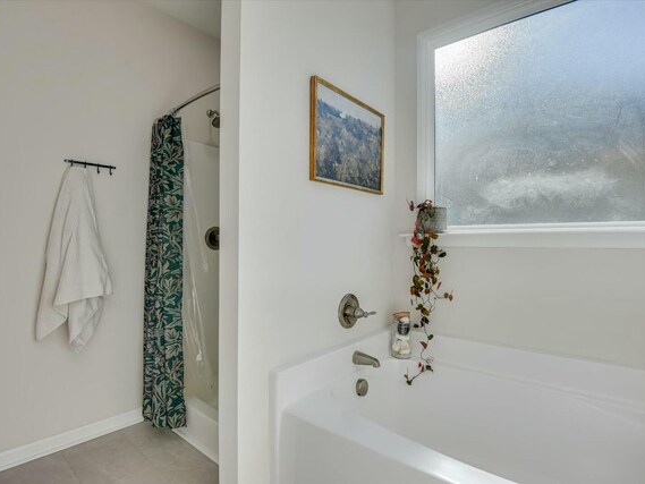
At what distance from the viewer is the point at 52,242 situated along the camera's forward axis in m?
1.77

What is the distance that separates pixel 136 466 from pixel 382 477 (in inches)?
51.1

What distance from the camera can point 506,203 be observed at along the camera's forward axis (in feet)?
5.13

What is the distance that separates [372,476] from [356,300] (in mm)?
738

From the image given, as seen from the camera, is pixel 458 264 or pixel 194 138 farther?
pixel 194 138

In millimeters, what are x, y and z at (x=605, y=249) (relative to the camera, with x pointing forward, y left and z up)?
(1285, -1129, -31)

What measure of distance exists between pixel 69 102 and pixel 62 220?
0.67 meters

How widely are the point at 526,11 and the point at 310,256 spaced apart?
1.51 metres

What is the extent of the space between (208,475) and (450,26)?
2469 millimetres

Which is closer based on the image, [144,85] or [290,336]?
[290,336]

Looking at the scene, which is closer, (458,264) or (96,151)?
(458,264)

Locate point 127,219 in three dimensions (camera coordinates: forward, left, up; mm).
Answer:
(2116, 1214, 142)

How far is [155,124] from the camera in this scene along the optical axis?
6.82 feet

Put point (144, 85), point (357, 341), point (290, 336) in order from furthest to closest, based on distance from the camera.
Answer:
point (144, 85) > point (357, 341) > point (290, 336)

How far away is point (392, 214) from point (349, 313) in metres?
0.65

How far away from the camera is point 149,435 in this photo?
6.12 ft

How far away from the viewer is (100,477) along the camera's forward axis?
4.97ft

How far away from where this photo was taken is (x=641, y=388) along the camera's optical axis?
1190 millimetres

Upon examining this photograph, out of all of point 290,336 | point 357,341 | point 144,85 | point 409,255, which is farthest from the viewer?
point 144,85

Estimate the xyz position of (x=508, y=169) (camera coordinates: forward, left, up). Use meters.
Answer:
(1.56, -0.89, 0.35)

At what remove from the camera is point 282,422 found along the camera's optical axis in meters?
1.15

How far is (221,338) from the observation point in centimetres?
113

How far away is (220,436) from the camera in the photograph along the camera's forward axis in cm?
114
